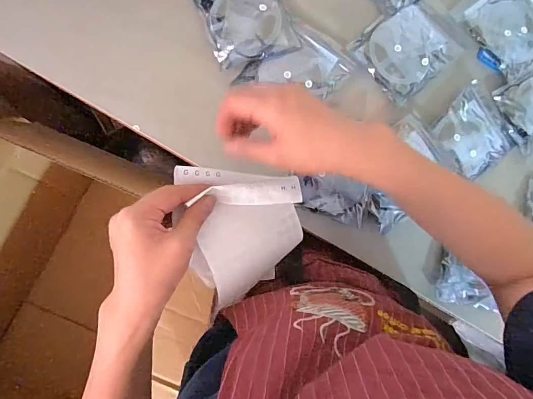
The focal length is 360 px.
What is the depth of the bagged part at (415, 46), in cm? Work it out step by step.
Opposite edges: (373, 77), (439, 21)
True size ≈ 12.9 cm
Size in the image = √((439 - 373)² + (77 - 21)²) = 87 px
Depth = focal length × true size / size in the image = 360 × 12.9 / 87 = 53.4 cm
